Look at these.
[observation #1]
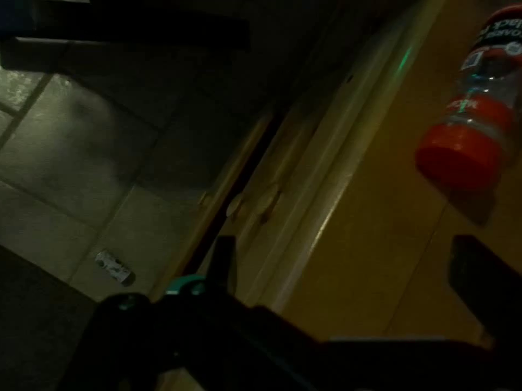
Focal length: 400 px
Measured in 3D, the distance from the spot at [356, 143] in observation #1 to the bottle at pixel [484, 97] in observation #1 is 8.8 cm.
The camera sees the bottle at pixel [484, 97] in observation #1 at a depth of 26.3 cm.
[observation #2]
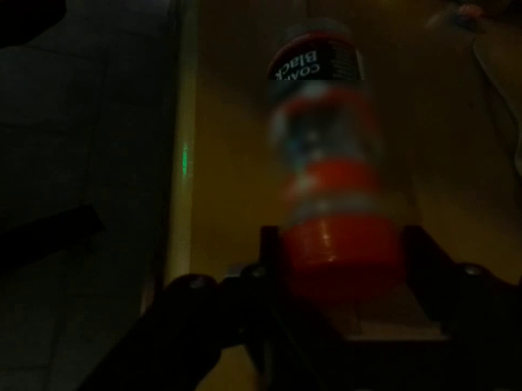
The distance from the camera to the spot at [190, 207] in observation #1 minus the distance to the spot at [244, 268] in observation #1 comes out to 61.0 cm.
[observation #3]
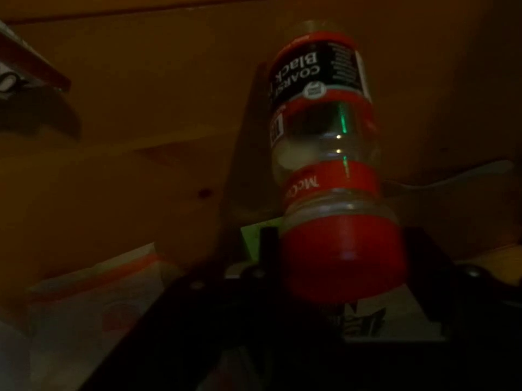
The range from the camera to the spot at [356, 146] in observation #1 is 29.0 cm.
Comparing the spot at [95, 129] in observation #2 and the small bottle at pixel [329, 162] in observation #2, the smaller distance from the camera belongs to the small bottle at pixel [329, 162] in observation #2.
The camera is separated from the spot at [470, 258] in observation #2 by 24.5 cm.
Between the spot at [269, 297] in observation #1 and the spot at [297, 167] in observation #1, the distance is 21.8 cm.
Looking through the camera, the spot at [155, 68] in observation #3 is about 22.8 cm away.
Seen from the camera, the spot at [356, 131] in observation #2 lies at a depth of 17.3 cm.
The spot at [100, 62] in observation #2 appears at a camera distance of 123.0 cm.
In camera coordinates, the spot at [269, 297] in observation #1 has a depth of 27.8 cm.
